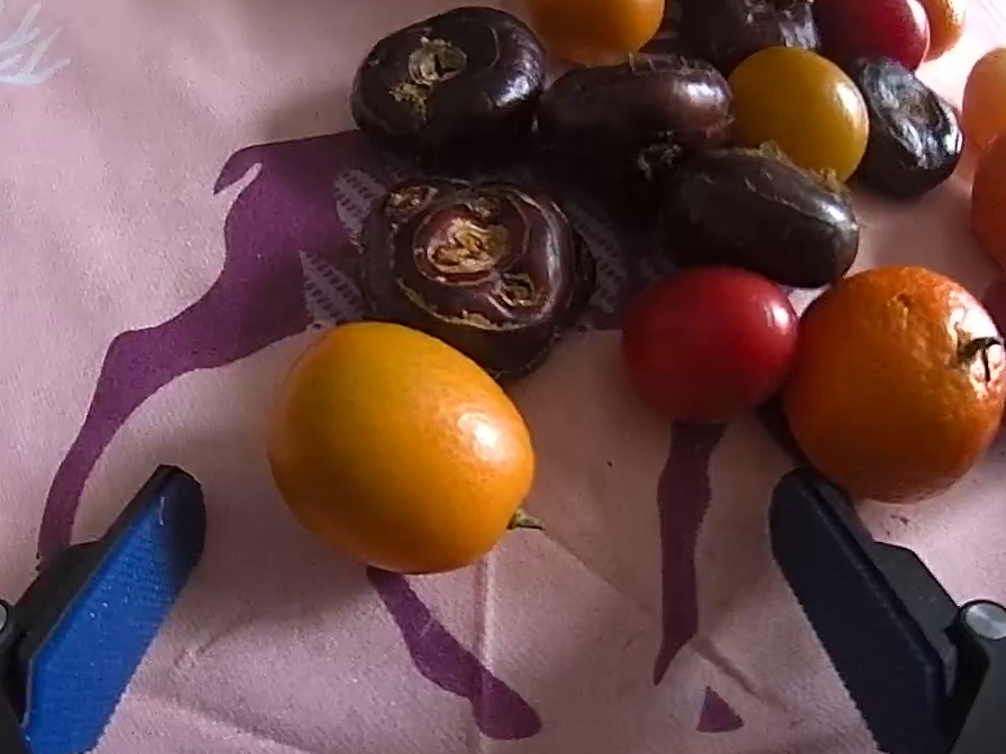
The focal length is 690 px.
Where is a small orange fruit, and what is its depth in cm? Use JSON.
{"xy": [396, 444], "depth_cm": 8.8}
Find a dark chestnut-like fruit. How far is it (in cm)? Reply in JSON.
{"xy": [453, 84], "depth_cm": 14.7}
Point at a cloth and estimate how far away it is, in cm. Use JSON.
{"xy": [3, 237], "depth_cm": 13.9}
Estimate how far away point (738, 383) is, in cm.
10.9
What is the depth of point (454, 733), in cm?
9.3
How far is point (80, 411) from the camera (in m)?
0.118
